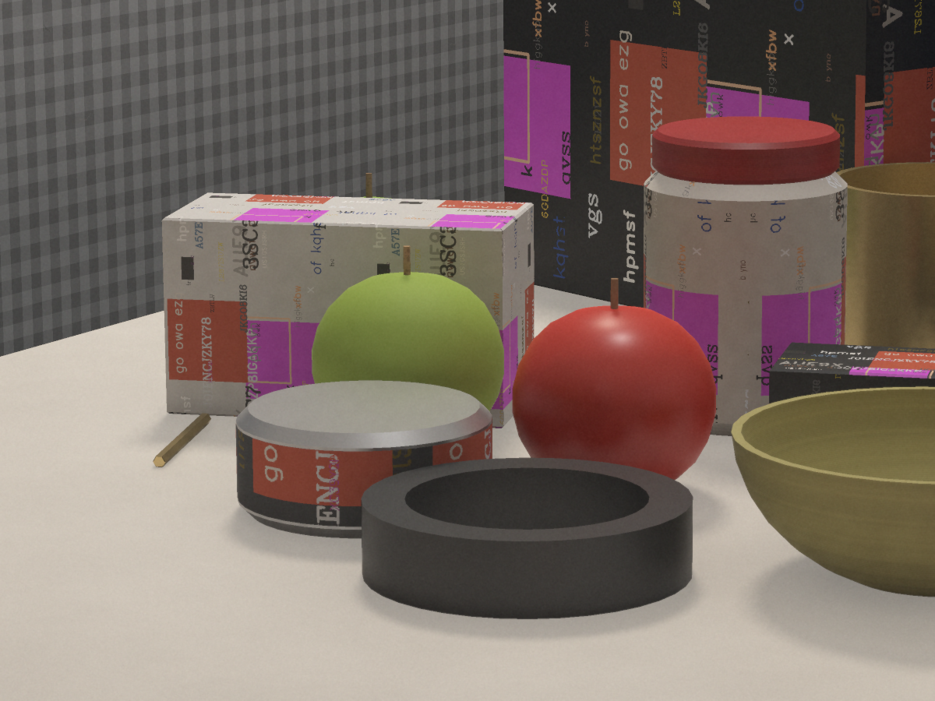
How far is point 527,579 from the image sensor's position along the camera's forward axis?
106.4 cm

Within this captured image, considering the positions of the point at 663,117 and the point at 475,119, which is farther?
the point at 475,119

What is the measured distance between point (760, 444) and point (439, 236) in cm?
20.5

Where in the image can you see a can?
(347, 448)

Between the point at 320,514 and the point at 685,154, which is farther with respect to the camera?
the point at 685,154

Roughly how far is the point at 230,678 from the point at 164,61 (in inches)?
32.56

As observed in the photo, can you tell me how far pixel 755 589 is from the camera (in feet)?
3.598

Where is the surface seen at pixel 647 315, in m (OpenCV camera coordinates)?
(0.060, -0.012, 1.197)

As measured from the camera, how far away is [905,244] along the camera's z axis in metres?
1.332

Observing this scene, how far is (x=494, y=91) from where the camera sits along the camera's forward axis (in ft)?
6.771

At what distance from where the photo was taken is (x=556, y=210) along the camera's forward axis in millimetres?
1548

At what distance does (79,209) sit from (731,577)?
28.15 inches

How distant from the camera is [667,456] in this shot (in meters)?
1.184

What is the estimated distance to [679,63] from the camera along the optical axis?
4.835 feet

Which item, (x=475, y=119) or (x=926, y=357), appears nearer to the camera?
(x=926, y=357)

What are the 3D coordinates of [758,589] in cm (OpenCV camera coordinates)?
(8.9, 7.3, 109.7)

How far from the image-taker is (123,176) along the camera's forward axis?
1.782 meters

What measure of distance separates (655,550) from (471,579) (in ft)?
0.189
